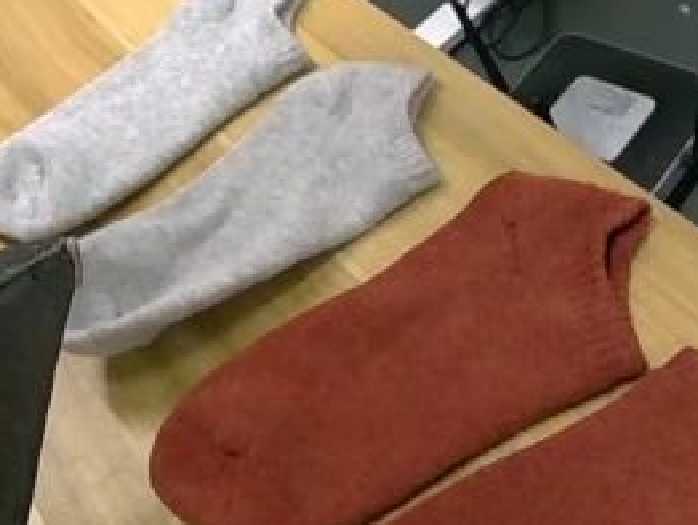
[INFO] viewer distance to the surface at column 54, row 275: 0.10 metres
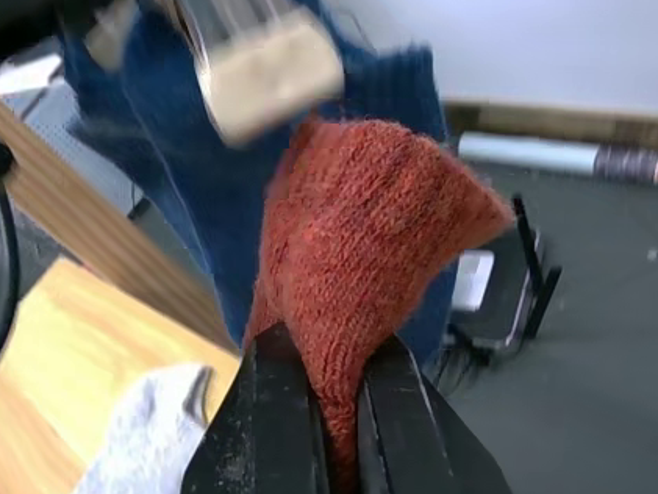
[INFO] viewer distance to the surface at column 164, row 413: 0.34 metres
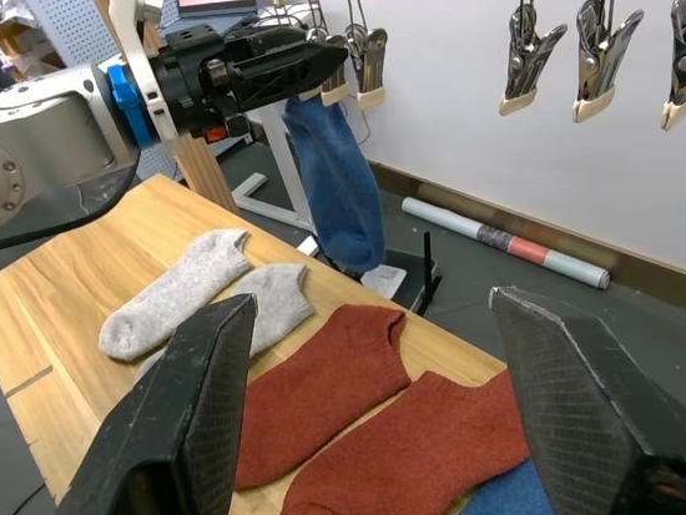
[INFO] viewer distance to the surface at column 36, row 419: 0.42 metres
